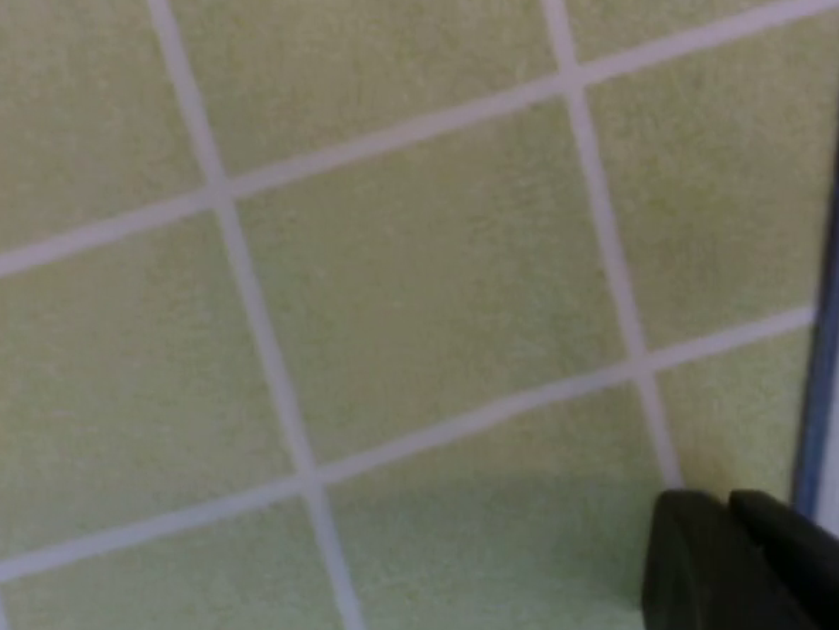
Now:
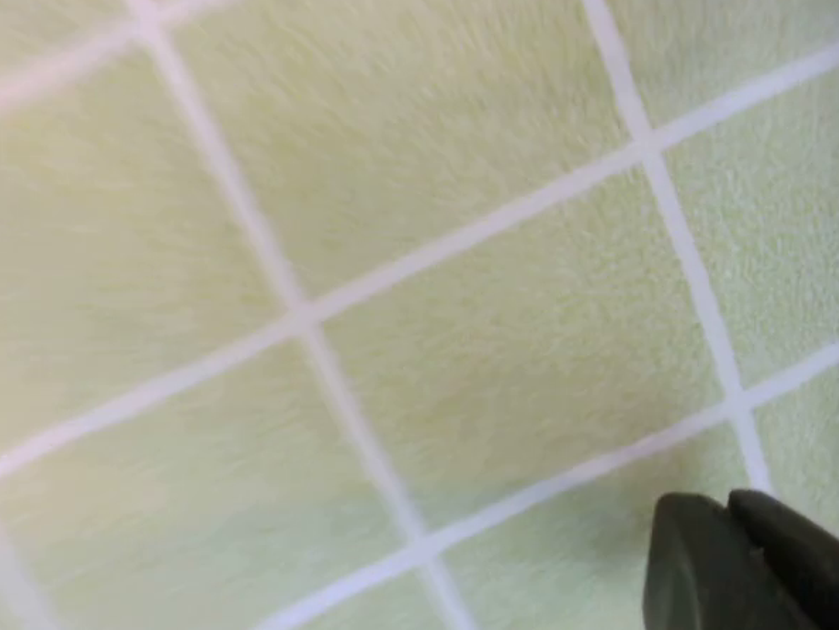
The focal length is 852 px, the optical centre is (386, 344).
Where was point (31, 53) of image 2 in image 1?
[416, 115]
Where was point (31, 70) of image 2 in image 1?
[412, 129]
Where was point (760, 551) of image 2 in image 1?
on the gripper
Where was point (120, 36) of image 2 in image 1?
[492, 112]
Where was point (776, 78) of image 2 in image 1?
out of view
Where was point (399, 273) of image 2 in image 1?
[693, 359]
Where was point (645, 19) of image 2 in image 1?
out of view
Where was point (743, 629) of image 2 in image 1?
on the gripper
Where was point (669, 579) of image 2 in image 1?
on the gripper
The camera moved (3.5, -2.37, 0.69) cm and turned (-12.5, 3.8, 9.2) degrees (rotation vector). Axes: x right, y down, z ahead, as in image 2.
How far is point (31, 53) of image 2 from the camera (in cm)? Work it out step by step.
Match in image 1: (416, 115)
Lens distortion: small
With the camera's turn undone = (416, 115) rotated by (12.5, -3.8, -9.2) degrees = (303, -97)
Parallax in x = 303 − 31 = 272 px
Pixels from centre = 303 − 386 = -83 px
Depth = (focal length × move right − pixels from centre × move ahead) / parallax = (852 × 3.5 − (-83) × 0.69) / 272 = (2982 − (-57.27)) / 272 = 3039.27 / 272 = 11.2 cm
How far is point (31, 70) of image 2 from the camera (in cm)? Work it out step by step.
Match in image 1: (412, 129)
Lens distortion: small
With the camera's turn undone = (412, 129) rotated by (12.5, -3.8, -9.2) degrees = (302, -80)
Parallax in x = 302 − 31 = 271 px
Pixels from centre = 302 − 386 = -84 px
Depth = (focal length × move right − pixels from centre × move ahead) / parallax = (852 × 3.5 − (-84) × 0.69) / 271 = (2982 − (-57.96)) / 271 = 3039.96 / 271 = 11.2 cm
